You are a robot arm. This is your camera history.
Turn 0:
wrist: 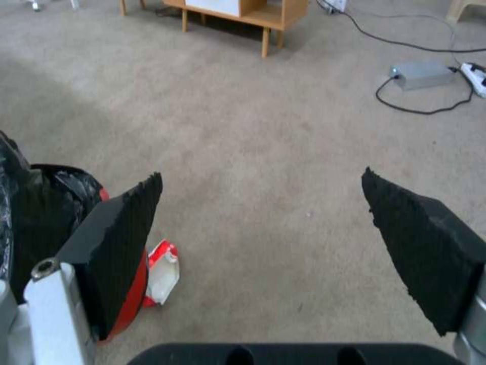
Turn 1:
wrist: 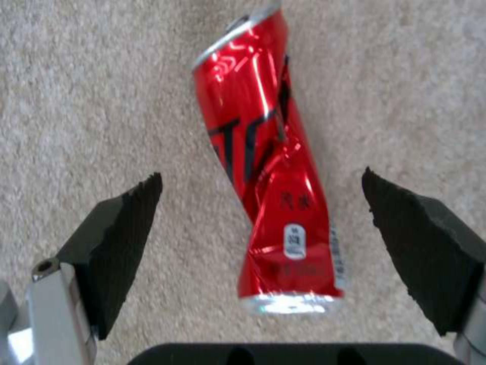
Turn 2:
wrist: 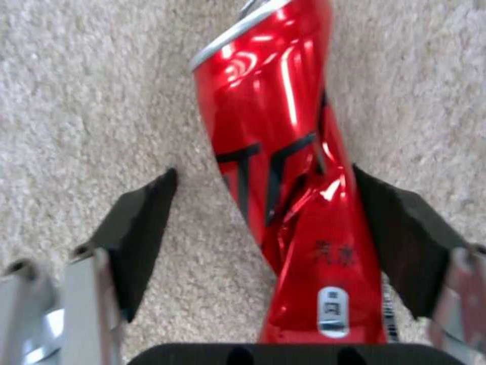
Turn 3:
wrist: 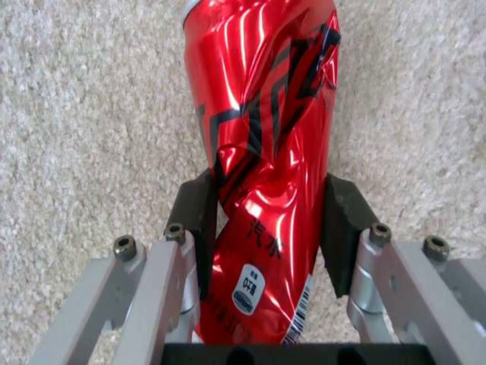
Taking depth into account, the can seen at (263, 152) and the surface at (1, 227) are 14.8 centimetres apart.
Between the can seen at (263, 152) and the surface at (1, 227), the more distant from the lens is the surface at (1, 227).
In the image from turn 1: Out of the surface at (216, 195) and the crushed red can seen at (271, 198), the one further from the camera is the surface at (216, 195).
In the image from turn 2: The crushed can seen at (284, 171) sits 10.0 centimetres from the camera.
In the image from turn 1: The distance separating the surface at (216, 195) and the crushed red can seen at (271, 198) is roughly 4.6 centimetres.
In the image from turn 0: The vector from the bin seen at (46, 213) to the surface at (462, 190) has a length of 107.2 centimetres.
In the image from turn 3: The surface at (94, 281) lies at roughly 6.9 centimetres from the camera.
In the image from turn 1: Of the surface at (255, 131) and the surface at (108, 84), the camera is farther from the surface at (108, 84).
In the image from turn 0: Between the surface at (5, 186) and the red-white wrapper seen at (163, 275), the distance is 40.9 centimetres.
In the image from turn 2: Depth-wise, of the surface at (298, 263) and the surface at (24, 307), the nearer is the surface at (24, 307).
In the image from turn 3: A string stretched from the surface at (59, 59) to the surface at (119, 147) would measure 4.6 centimetres.
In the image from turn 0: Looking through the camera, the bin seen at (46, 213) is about 29.9 centimetres away.
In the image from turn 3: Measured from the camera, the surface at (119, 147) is 13.4 centimetres away.
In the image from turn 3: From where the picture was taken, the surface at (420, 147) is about 13.5 centimetres away.
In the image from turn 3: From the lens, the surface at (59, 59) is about 12.9 centimetres away.
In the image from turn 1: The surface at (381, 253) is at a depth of 16.2 centimetres.
